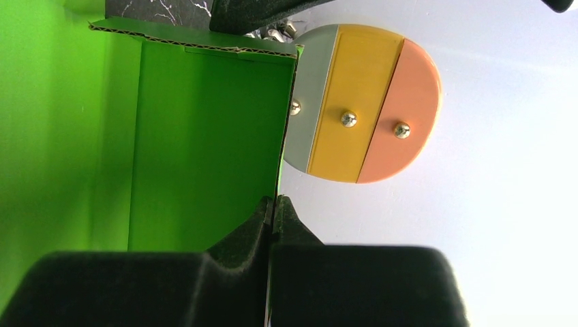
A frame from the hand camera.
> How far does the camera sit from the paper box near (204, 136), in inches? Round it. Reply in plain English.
Along the camera's viewing axis, the paper box near (204, 136) is 6 in out.
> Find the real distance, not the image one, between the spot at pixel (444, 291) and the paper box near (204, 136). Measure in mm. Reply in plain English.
A string stretched from the spot at pixel (444, 291) to the paper box near (204, 136) would measure 138 mm.
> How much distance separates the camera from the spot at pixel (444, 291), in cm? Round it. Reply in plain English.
The spot at pixel (444, 291) has a depth from the camera of 3 cm.
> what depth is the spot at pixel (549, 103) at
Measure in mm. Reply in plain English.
The spot at pixel (549, 103) lies at roughly 544 mm from the camera.
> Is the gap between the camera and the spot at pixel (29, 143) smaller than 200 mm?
yes
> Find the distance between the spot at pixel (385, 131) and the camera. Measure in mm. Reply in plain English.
Seen from the camera, the spot at pixel (385, 131) lies at a depth of 408 mm.
